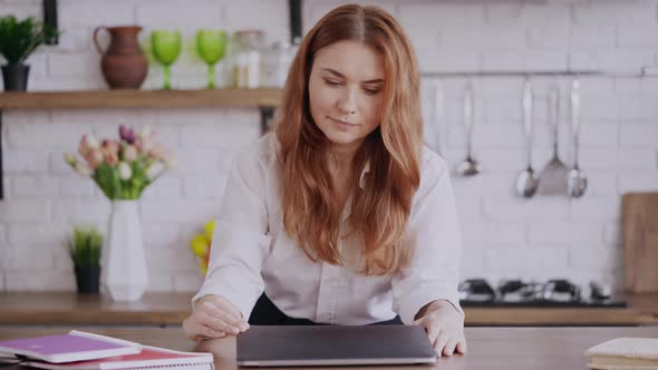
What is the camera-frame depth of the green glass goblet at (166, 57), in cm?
318.4
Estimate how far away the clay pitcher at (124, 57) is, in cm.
319.1
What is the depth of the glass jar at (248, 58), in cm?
319.9
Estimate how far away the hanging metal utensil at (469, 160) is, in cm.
326.6
